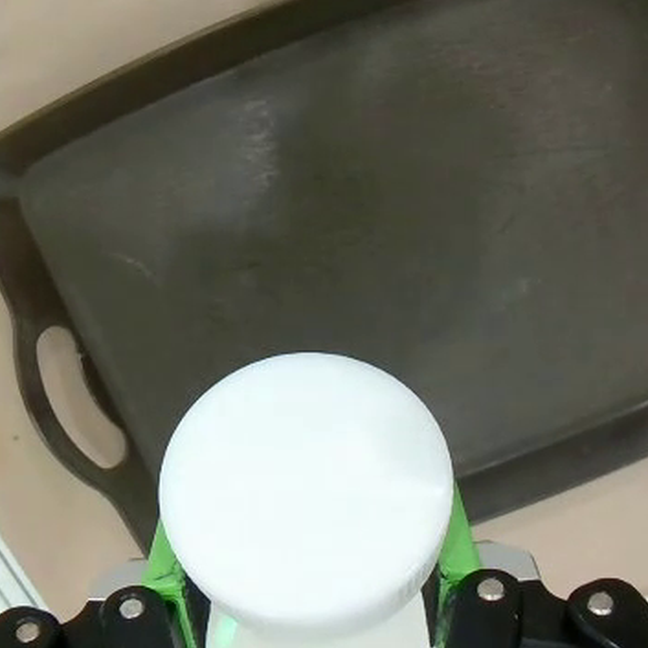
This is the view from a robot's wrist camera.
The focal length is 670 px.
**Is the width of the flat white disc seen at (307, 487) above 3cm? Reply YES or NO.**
YES

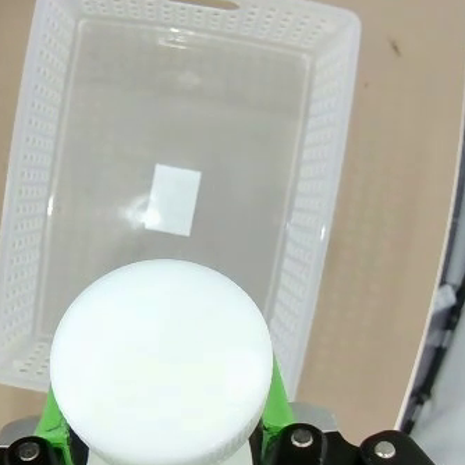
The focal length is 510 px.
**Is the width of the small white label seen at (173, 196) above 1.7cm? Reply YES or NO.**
YES

